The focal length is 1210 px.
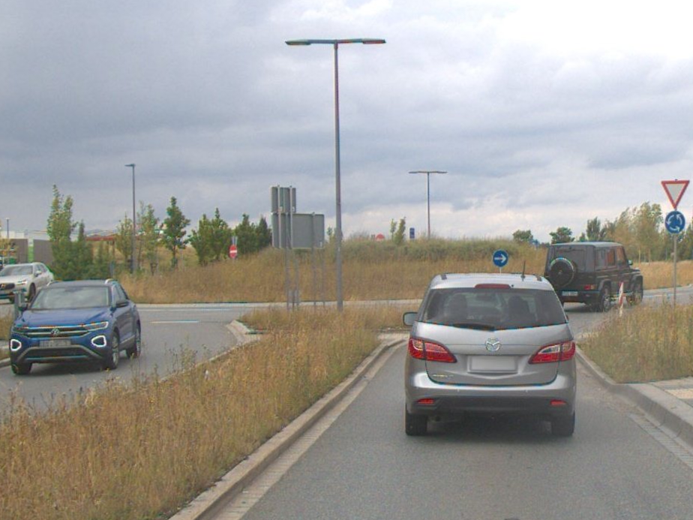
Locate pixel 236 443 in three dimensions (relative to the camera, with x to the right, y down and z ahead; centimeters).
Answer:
(-90, 146, 1024)

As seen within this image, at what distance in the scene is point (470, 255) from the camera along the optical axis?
49.6 m

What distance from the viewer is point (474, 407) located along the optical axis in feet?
37.8

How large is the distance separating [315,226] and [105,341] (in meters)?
11.3

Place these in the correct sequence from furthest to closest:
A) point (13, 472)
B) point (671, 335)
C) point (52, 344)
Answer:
point (52, 344) > point (671, 335) > point (13, 472)

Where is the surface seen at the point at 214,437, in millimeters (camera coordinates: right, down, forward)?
(-993, 1289, 9405)

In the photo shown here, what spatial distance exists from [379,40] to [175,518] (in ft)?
81.3

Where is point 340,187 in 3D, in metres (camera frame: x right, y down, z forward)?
(-0.13, -1.79, 31.56)

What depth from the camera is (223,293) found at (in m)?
44.6

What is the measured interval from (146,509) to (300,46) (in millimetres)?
25215

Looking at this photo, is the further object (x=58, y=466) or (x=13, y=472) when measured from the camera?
(x=58, y=466)

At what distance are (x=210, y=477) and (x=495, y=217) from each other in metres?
35.5

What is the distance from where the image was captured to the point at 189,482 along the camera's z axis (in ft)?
26.5

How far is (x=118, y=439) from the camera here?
376 inches

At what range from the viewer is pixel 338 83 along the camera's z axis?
3163 cm

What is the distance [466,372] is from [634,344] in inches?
308

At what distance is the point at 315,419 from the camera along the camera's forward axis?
13161mm

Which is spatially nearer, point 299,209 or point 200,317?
point 299,209

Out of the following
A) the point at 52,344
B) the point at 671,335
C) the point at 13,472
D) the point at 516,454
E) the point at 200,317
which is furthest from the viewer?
the point at 200,317

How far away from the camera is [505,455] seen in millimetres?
10819

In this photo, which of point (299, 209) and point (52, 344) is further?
point (299, 209)

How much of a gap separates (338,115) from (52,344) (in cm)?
1148

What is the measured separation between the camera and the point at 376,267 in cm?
4649
